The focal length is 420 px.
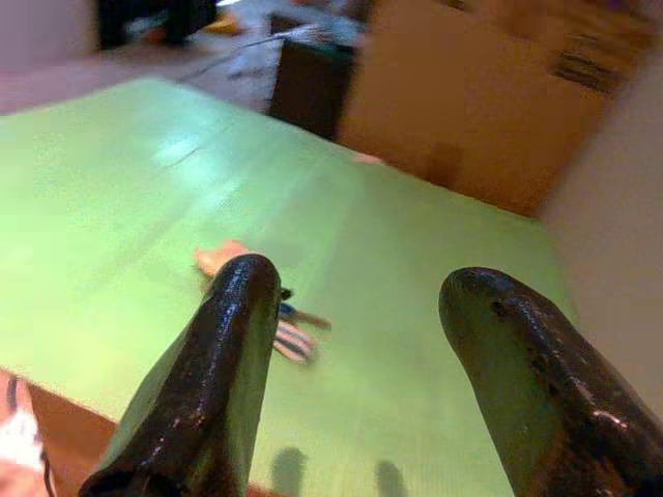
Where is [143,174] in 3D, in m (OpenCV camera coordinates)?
(-0.190, -0.071, 0.417)

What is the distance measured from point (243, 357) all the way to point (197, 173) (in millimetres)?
414

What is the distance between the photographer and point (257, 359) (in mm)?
78

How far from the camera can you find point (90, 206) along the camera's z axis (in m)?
0.354

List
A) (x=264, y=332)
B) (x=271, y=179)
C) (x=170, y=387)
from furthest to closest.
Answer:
1. (x=271, y=179)
2. (x=264, y=332)
3. (x=170, y=387)

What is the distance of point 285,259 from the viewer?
1.226ft

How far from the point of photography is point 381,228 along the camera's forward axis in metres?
0.464

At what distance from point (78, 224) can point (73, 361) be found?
135mm

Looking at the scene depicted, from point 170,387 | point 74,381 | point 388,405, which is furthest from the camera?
point 388,405

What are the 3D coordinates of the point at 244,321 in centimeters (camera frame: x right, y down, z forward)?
(-1.5, 1.3, 7.2)

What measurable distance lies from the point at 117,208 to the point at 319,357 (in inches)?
8.68

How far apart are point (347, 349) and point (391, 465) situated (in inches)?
3.33

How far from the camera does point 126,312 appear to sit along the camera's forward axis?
0.280m

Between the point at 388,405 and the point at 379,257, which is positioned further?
the point at 379,257

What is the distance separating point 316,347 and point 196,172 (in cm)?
25.1

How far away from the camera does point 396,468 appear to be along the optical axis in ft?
0.812

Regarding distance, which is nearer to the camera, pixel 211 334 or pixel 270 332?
pixel 211 334

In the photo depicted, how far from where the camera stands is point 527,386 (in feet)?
0.224

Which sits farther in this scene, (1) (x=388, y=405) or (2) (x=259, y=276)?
(1) (x=388, y=405)

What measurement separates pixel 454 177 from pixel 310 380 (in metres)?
0.441

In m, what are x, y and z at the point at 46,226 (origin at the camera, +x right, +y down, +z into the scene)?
(-0.221, -0.014, 0.320)

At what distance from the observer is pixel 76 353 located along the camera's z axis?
0.810 feet

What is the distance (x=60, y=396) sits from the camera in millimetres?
227
